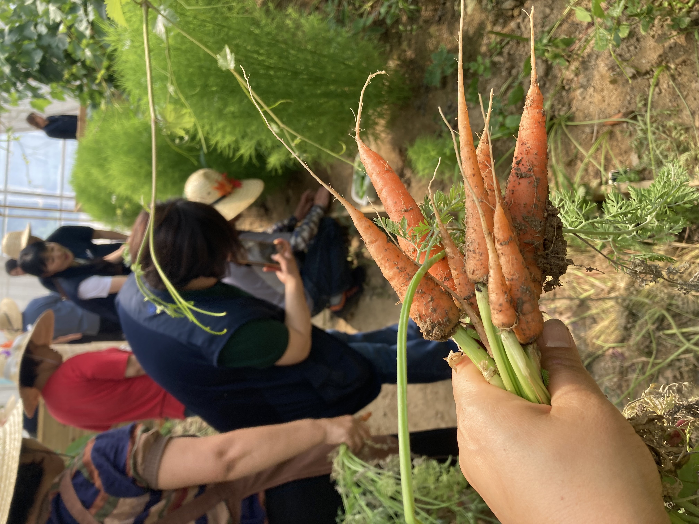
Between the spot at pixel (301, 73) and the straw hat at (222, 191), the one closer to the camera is the spot at pixel (301, 73).
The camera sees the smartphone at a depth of 1.6 meters.
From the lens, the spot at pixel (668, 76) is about 1.0 meters away.
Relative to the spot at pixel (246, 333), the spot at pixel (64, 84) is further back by 0.6 meters.
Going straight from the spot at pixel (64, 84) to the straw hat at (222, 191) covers 0.8 meters.
